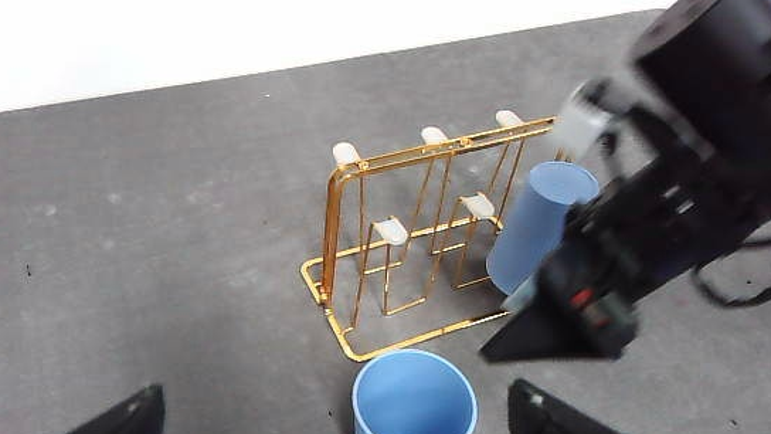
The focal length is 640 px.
the pale blue ribbed plastic cup near 413,399 horizontal side vs hand ... right
gripper advance to level with the pale blue ribbed plastic cup near 413,399 ... 31.0 centimeters
